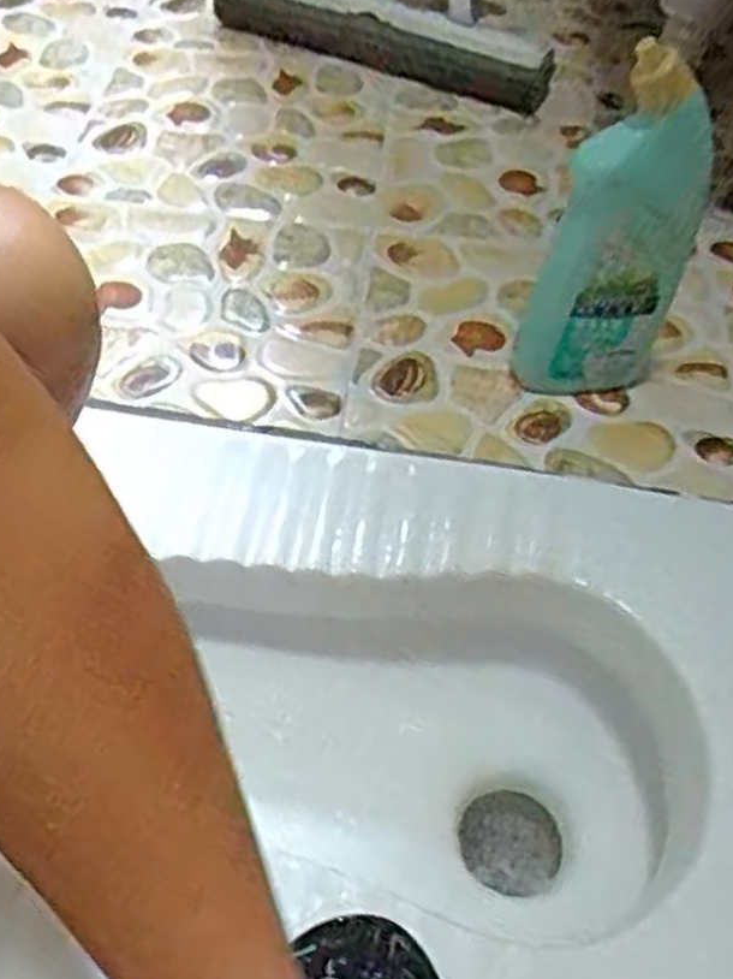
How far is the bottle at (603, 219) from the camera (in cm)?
63.8
